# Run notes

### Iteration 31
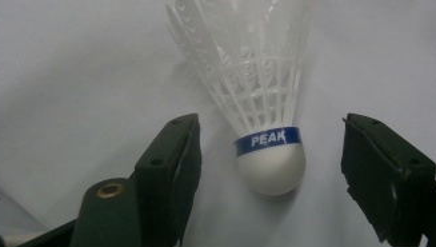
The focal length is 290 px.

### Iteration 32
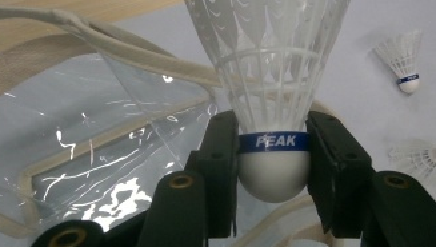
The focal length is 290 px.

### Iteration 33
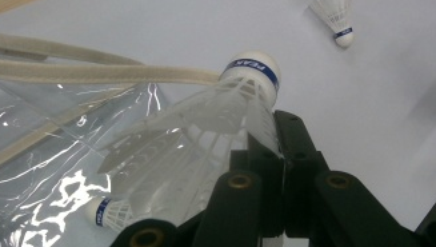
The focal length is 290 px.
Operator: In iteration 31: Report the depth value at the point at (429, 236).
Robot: 6.4 centimetres
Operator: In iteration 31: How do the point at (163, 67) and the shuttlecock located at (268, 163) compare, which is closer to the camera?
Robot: the shuttlecock located at (268, 163)
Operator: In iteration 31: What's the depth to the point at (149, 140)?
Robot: 12.5 centimetres
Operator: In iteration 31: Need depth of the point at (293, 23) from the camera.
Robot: 10.7 centimetres
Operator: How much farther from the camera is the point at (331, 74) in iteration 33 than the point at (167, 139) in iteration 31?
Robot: 31.1 centimetres
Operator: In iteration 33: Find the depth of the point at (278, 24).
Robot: 39.5 centimetres
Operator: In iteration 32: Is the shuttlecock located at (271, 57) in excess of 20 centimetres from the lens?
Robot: nope
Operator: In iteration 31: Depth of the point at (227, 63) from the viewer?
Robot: 10.6 centimetres
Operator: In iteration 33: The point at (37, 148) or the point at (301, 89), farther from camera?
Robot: the point at (301, 89)
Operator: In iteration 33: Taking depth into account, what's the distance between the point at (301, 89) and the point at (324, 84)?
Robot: 3.7 centimetres
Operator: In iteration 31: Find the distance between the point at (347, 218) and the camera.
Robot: 11.8 centimetres
